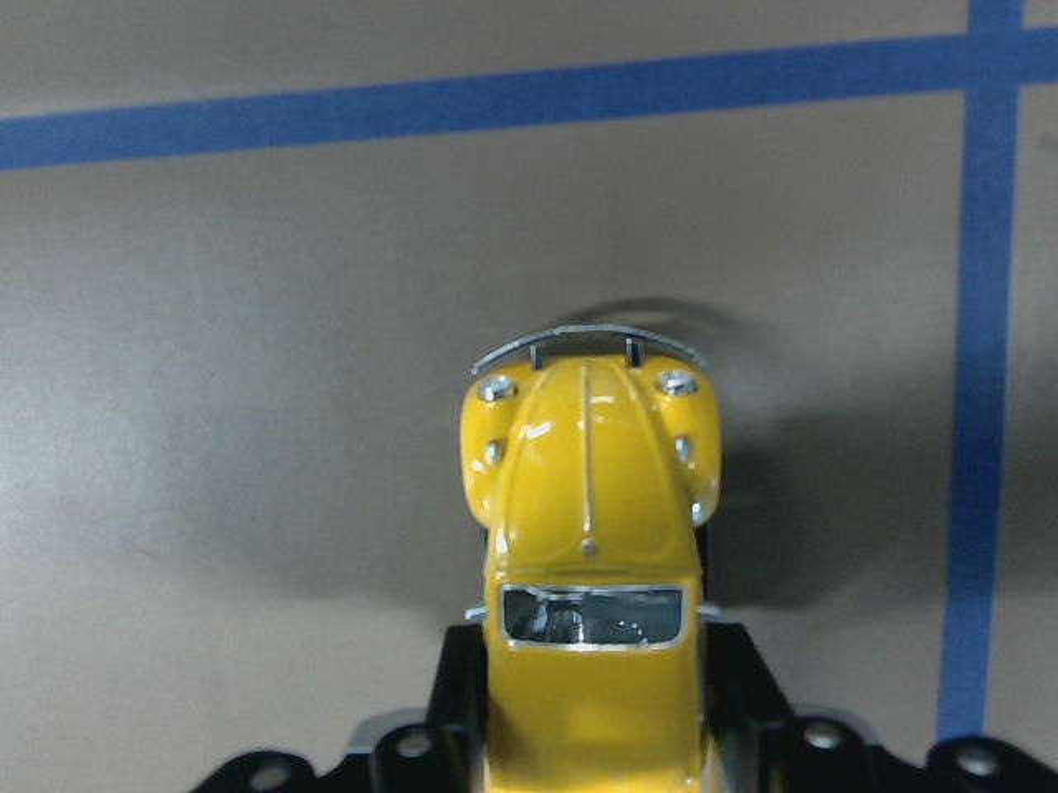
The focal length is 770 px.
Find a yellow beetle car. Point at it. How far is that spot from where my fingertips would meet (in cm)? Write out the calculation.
Where the fingertips would meet: at (592, 674), depth: about 16.0 cm
Yellow beetle car: at (589, 428), depth: about 13.0 cm
Ahead = object depth - fingertip depth = 13.0 - 16.0 = -3.0 cm
Right of the fingertips: about -0.3 cm
Down from the fingertips: about -5.2 cm
Total distance = sqrt(ahead^2 + right^2 + down^2) = sqrt((-3.0)^2 + (-0.3)^2 + (-5.2)^2) = 6.0 cm
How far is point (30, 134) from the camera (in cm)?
15.8
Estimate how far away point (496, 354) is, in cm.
15.9
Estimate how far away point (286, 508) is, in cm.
17.2
